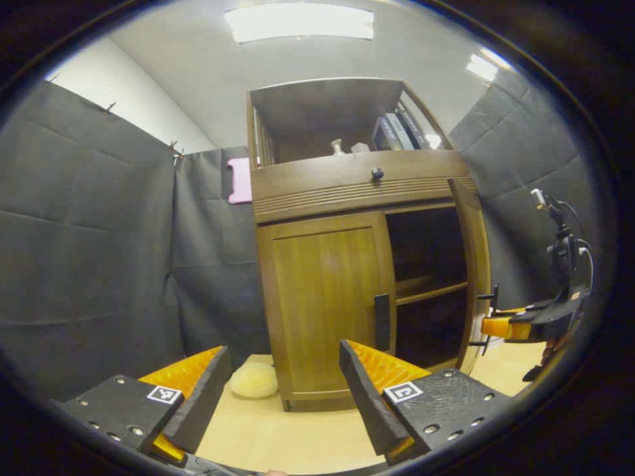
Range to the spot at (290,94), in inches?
Its depth is about 22.7 inches.

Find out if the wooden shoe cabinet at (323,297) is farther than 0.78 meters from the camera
Nope

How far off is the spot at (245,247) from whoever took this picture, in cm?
I'd say 89.7 centimeters.

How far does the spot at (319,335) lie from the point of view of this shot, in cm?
The spot at (319,335) sits about 38.3 centimeters away.

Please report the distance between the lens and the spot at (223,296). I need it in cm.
Estimated at 88.0 centimeters.

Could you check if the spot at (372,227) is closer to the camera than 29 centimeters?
Nope

